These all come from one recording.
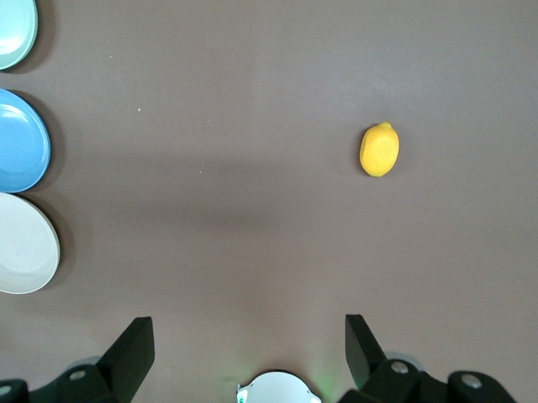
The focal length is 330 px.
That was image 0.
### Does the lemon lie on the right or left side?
Right.

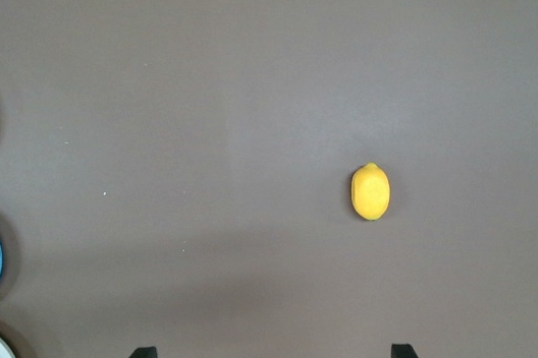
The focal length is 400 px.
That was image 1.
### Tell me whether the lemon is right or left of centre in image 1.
Right.

